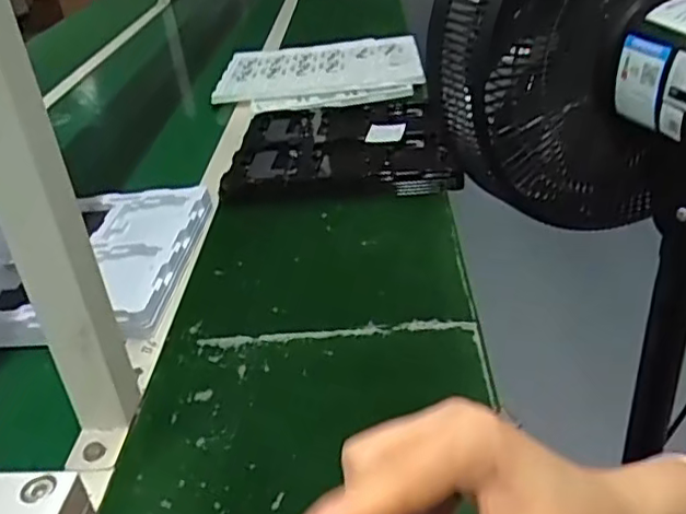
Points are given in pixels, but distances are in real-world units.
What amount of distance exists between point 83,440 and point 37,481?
1.245 feet

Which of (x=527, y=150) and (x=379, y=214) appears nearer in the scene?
(x=527, y=150)

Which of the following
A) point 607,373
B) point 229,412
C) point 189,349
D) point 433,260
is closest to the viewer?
point 229,412

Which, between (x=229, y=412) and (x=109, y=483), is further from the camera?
(x=229, y=412)

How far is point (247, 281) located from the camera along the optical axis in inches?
28.78

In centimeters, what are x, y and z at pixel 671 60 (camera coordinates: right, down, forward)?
(24.2, -14.5, 51.1)

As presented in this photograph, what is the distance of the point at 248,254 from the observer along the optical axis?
79.1 cm

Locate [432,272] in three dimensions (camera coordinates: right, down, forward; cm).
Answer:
(9.7, 1.7, 74.7)

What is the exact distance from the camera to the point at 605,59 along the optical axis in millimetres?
595

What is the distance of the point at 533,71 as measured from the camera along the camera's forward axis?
59.4 centimetres

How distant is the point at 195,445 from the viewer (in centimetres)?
53.6

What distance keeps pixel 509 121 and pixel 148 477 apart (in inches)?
16.29

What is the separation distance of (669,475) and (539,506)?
0.092m

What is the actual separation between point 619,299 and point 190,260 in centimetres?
59.8

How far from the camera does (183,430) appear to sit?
548 millimetres

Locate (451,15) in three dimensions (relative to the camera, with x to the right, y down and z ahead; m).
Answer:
(0.084, -0.188, 0.537)

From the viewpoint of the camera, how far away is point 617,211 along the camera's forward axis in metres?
0.682

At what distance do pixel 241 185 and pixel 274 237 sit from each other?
0.110 metres

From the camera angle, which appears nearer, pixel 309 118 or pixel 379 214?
pixel 379 214

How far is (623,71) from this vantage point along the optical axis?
21.74 inches

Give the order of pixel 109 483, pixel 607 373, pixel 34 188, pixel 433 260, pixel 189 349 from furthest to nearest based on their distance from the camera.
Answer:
pixel 607 373 → pixel 433 260 → pixel 189 349 → pixel 109 483 → pixel 34 188

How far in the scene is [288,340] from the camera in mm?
633

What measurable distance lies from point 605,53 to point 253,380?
411mm
